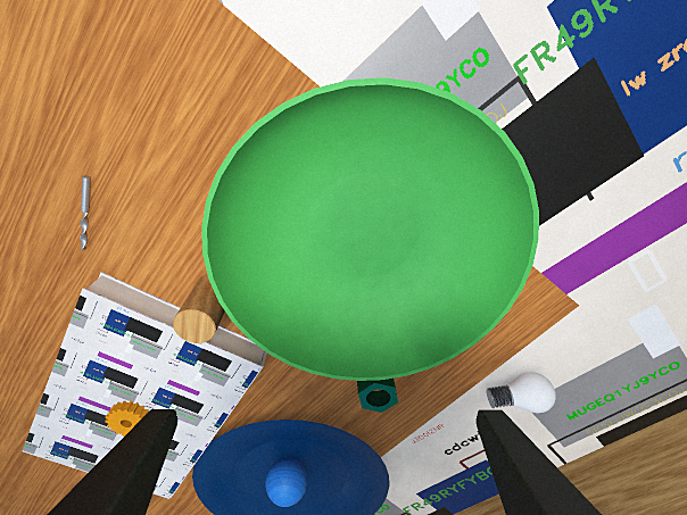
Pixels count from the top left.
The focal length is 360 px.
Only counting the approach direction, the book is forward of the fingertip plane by one hundred forty-two millimetres.
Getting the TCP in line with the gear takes one hundred seventy millimetres left and one hundred sixty-three millimetres down.
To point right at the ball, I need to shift forty-two millimetres left and two hundred forty-seven millimetres down.
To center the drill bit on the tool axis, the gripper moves one hundred sixty-eight millimetres left and nine millimetres up.
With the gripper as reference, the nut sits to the right.
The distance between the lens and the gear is two hundred ninety-eight millimetres.
